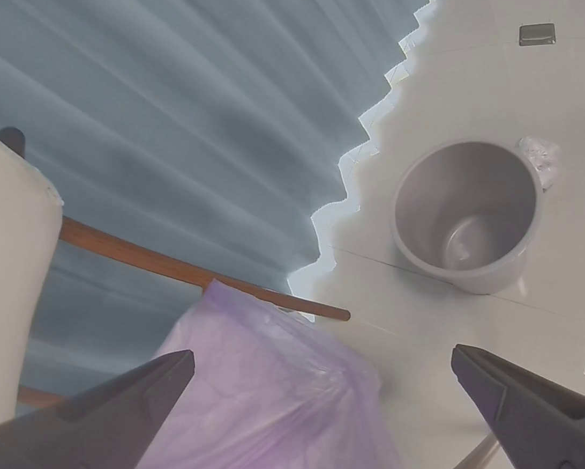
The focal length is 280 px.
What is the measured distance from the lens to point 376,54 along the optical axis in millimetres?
817

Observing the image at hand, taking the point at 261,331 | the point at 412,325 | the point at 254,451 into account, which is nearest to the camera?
the point at 254,451

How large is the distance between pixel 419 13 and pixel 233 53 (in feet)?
3.12

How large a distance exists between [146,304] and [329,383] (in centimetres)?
55.1

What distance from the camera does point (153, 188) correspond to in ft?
1.64

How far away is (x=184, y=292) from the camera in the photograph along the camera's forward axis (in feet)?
2.01

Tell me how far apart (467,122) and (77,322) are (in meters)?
1.03

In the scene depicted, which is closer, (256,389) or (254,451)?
(254,451)

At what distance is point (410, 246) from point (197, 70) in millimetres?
497

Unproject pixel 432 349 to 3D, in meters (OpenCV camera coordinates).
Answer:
(0.281, 0.241, 0.505)

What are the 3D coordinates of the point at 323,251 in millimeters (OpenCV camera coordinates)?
(91, 52, 818)

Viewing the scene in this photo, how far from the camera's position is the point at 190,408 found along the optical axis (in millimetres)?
220

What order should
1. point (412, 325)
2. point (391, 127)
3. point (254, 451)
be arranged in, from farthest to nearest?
point (391, 127), point (412, 325), point (254, 451)

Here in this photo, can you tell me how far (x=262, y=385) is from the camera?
193 millimetres

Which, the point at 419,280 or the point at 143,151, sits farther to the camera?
the point at 419,280

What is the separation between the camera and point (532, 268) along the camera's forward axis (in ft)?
1.38

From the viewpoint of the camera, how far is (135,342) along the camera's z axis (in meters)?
0.52

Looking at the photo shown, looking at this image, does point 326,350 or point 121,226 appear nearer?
point 326,350

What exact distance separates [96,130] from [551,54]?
110.8cm

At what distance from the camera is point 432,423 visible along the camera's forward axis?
44.1cm

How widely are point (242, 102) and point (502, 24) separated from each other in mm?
924

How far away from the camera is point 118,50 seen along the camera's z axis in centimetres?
41.6

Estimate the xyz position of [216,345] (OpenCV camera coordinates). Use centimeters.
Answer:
(-7.3, 10.5, 25.1)
